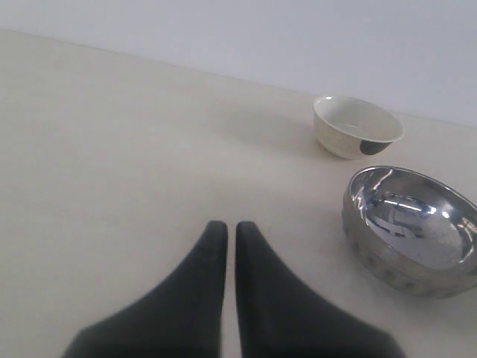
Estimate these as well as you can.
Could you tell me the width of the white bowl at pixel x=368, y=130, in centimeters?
About 12 cm across.
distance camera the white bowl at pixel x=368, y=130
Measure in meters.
Around 0.53 m.
